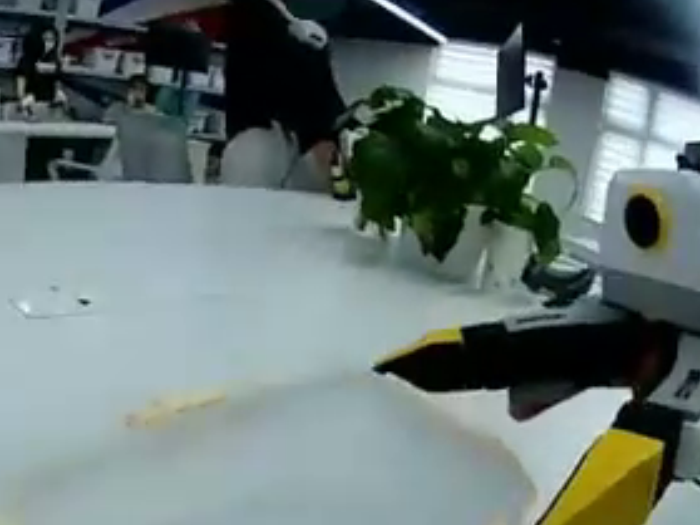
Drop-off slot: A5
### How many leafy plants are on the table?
Just one.

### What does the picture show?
A white table with a leafy green plant in a white pot, a black, white and yellow robot arm on the right, and people and shelves in the background.

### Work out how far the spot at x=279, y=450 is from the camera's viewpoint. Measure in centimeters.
27.4

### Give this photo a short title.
Robot arm at a white table

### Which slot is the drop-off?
The drop-off slot is A5.

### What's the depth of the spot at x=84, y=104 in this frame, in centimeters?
445.5

